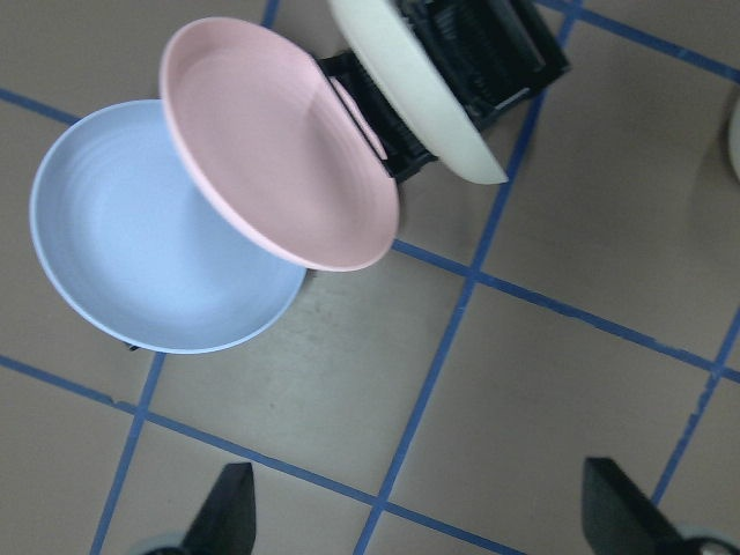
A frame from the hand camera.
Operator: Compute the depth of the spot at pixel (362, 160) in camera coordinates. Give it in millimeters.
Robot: 443
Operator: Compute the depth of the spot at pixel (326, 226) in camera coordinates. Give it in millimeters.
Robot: 395
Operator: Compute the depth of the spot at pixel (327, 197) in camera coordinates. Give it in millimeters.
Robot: 409
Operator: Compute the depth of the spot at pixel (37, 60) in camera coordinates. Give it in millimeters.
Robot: 469
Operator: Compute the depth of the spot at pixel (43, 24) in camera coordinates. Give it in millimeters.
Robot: 465
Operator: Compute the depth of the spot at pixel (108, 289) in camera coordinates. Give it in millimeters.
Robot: 393
